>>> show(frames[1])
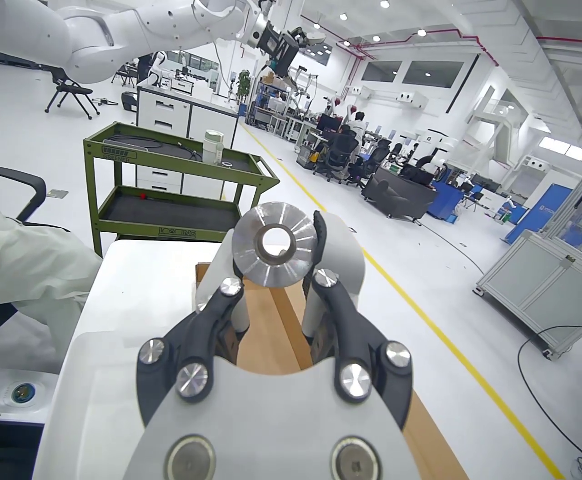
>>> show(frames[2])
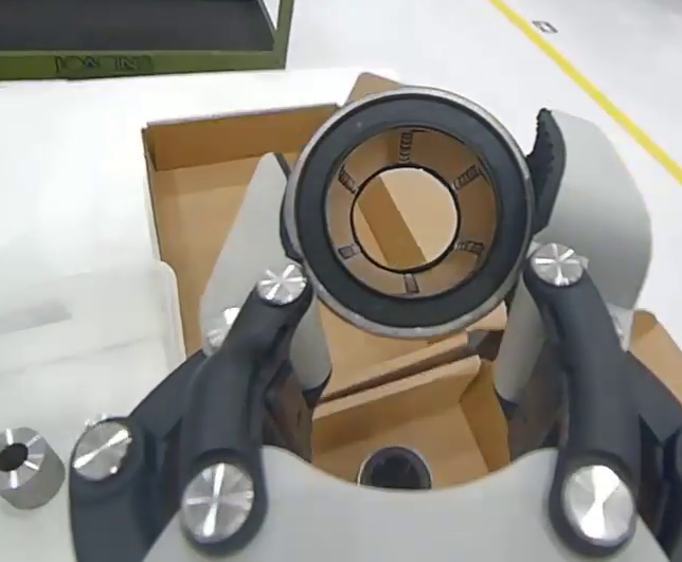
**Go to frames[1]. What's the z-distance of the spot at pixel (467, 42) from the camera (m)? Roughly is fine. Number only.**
4.7

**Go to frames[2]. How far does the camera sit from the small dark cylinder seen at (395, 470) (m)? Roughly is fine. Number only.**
0.4

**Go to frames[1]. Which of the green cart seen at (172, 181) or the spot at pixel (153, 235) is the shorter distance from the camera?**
spot at pixel (153, 235)

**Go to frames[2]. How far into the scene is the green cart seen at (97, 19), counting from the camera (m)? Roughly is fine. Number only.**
1.0

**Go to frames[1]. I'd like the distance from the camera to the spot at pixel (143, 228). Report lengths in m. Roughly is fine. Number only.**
0.9

